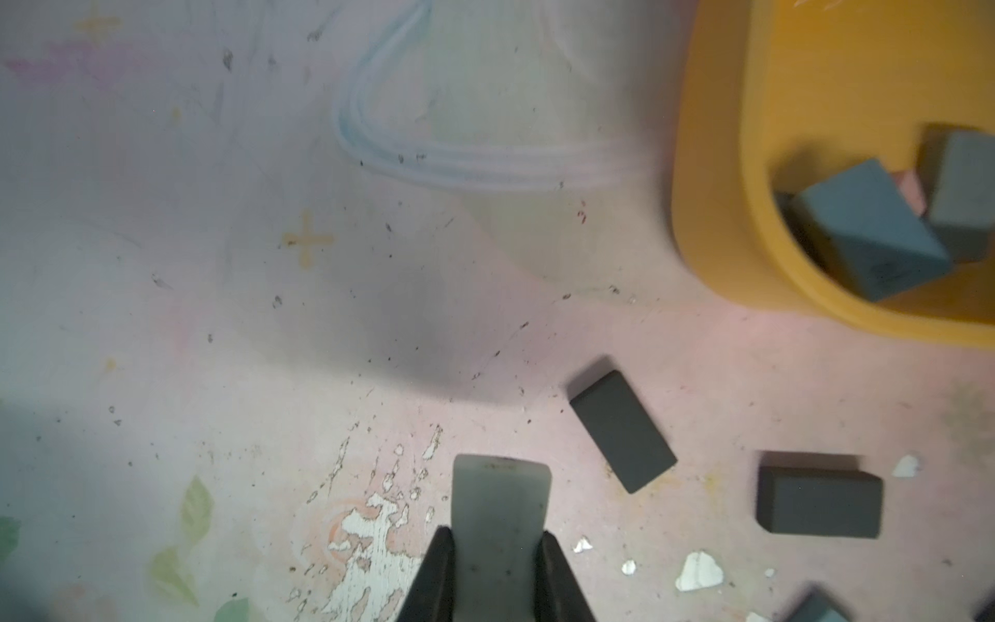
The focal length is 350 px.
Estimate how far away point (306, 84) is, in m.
0.16
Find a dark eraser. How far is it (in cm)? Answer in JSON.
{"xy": [613, 415], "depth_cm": 15.0}
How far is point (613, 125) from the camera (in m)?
0.15
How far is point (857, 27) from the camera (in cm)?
13.9
